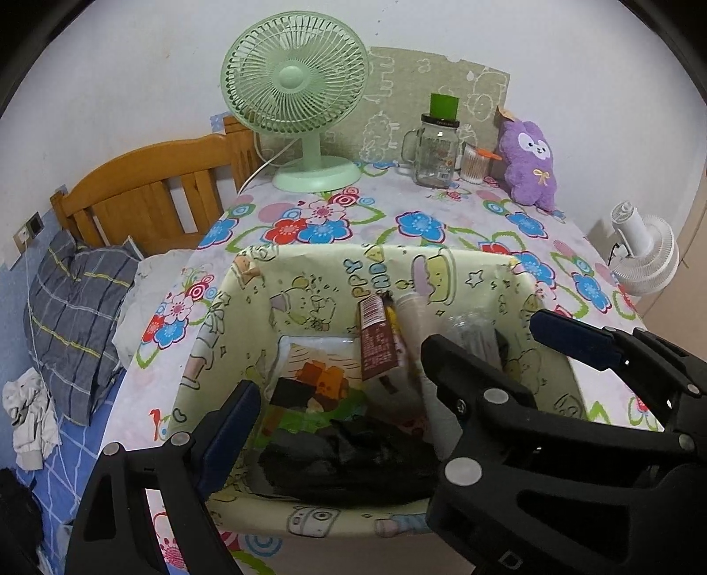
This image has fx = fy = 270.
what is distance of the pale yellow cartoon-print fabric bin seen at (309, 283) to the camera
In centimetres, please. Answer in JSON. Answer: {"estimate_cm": 18.2}
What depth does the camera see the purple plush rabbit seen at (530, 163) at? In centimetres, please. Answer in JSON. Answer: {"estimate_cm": 41.8}
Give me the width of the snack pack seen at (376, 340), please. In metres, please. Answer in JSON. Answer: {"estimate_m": 0.024}
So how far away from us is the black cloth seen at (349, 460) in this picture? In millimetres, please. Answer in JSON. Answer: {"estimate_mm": 90}
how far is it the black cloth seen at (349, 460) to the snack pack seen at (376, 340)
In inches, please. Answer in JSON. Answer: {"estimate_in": 2.7}
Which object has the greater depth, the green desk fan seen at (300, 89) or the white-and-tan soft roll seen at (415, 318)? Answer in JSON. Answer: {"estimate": "green desk fan"}
